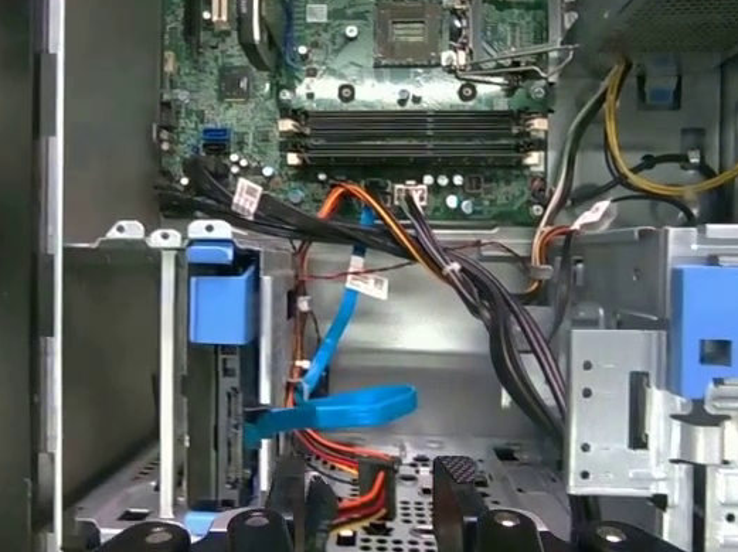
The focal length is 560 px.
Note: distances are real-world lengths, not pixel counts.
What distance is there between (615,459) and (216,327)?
0.16 m

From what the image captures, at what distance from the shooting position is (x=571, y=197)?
360 mm

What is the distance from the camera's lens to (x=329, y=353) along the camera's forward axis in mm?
309

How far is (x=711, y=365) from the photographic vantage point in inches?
7.96

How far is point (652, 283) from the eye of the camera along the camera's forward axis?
22.3 cm

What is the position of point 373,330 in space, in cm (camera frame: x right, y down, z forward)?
(0.2, 3.6, 37.8)

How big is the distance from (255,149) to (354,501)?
232 mm

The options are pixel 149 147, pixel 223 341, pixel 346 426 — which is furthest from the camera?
pixel 149 147

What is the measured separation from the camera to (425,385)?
0.38 meters

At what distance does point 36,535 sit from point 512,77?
339mm

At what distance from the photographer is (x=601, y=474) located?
0.21 metres

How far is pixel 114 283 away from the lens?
30.3 cm

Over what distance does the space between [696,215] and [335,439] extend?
265 millimetres

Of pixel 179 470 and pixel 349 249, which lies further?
pixel 349 249

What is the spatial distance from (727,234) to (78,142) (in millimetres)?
262

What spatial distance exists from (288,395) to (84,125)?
16.2 cm

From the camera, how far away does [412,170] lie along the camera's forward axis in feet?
1.15

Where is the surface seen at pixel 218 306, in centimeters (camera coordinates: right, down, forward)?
(-5.9, 1.2, 21.8)

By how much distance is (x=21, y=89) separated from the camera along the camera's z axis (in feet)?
0.66

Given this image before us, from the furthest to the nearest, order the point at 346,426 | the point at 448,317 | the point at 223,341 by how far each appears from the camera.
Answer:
the point at 448,317 → the point at 223,341 → the point at 346,426

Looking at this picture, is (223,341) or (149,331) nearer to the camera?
(223,341)

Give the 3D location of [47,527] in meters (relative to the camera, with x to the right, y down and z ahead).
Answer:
(-0.125, 0.098, 0.211)
